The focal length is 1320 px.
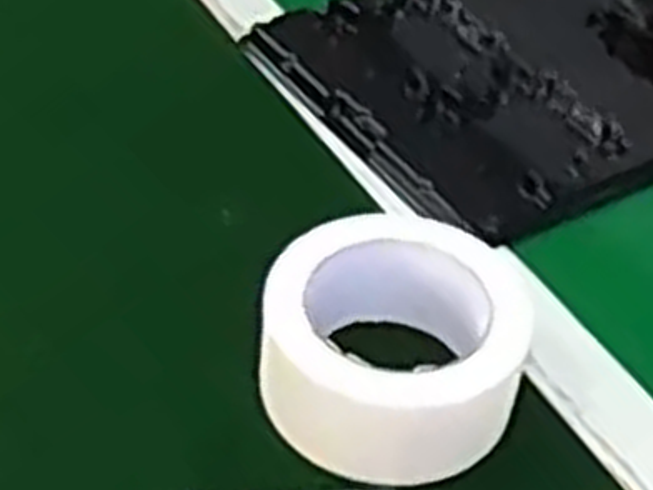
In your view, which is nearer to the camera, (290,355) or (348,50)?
(290,355)

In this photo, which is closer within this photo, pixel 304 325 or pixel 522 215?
pixel 304 325

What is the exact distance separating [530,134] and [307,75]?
0.129 m

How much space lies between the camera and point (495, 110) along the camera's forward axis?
752 millimetres

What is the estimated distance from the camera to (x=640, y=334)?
768mm

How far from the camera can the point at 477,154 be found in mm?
722

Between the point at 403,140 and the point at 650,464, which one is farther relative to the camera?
the point at 403,140

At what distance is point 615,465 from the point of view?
568mm

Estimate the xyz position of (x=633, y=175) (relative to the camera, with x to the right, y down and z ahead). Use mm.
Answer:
(164, -37, 715)

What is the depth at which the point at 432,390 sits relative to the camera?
0.534m

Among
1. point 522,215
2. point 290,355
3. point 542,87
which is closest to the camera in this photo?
point 290,355

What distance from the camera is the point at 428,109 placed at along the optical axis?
739mm

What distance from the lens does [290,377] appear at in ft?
1.808

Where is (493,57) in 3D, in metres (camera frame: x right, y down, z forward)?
(0.098, -0.110, 0.784)

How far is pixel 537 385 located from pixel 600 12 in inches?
12.20

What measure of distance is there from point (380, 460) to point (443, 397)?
4.5 centimetres

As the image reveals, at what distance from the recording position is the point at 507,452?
22.57 inches

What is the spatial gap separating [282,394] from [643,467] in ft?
0.523

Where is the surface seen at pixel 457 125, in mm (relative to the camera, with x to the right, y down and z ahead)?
(72, -66, 737)

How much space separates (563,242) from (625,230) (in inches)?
1.38

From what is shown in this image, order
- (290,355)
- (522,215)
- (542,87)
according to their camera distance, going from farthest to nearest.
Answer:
(542,87)
(522,215)
(290,355)

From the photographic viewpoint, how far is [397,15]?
2.662 ft
